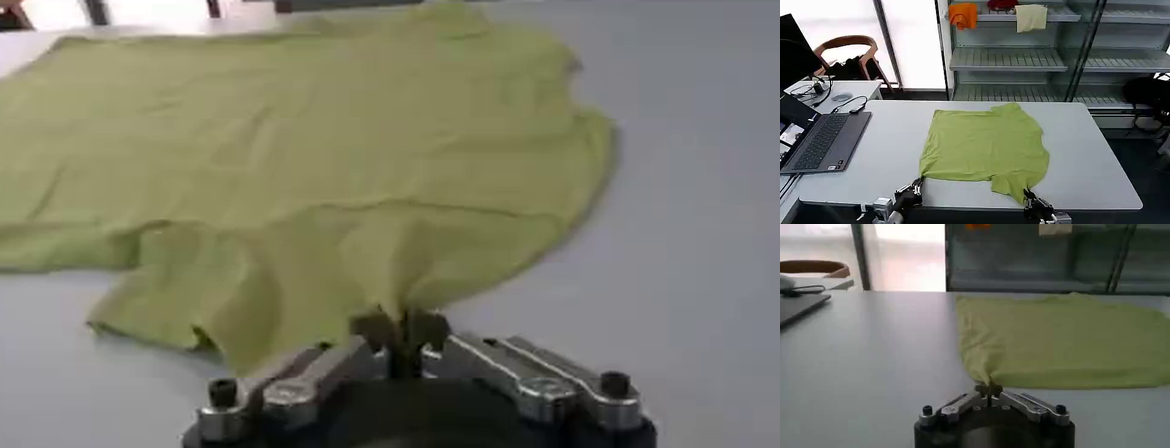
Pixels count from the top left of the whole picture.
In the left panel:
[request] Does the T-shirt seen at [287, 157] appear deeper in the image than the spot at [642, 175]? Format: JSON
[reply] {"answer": true}
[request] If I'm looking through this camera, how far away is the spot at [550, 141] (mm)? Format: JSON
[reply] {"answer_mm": 356}
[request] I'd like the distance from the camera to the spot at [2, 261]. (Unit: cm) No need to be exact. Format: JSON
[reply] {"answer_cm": 29}
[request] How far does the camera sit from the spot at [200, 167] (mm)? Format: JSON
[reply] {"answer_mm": 363}
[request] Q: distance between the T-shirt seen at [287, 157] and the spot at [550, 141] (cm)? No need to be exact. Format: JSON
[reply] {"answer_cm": 16}
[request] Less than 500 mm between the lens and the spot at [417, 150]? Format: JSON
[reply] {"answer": true}
